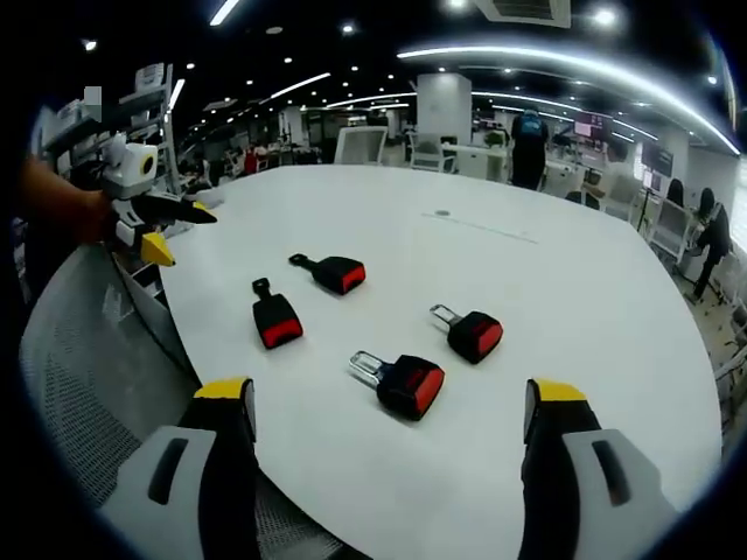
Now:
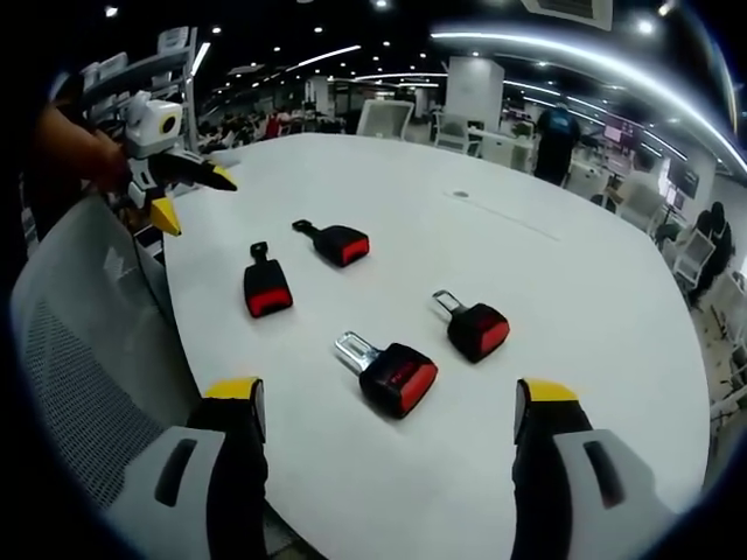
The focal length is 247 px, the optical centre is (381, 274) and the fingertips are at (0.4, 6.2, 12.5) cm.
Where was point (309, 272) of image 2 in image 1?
[313, 302]
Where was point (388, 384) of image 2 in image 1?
[402, 392]
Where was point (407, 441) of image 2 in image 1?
[425, 440]
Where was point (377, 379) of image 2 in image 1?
[392, 389]
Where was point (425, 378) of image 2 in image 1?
[434, 382]
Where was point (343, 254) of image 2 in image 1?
[343, 283]
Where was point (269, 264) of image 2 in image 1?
[274, 298]
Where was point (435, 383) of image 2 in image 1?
[444, 386]
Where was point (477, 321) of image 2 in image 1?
[473, 327]
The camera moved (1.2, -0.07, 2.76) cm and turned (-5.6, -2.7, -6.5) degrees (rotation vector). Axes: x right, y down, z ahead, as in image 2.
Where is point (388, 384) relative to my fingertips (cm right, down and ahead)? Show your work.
In image 1: (402, 392)
Lens distortion: too large to triangulate
Depth ≈ 16.9 cm
Right of the camera ≈ 0.5 cm
Down from the camera ≈ 8.2 cm
From the fingertips = (right, down, depth) − fingertips = (0.5, 8.2, 16.9) − (0.4, 6.2, 12.5) = (0.1, 2.0, 4.4) cm
Between the fingers? no
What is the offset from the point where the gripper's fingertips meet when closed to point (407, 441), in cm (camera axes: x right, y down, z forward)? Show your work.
In image 1: (425, 440)
Lens distortion: too large to triangulate
Depth ≈ 15.7 cm
Right of the camera ≈ 2.0 cm
Down from the camera ≈ 12.8 cm
From the fingertips = (right, down, depth) − fingertips = (2.0, 12.8, 15.7) − (0.4, 6.2, 12.5) = (1.6, 6.6, 3.2) cm
Between the fingers? no
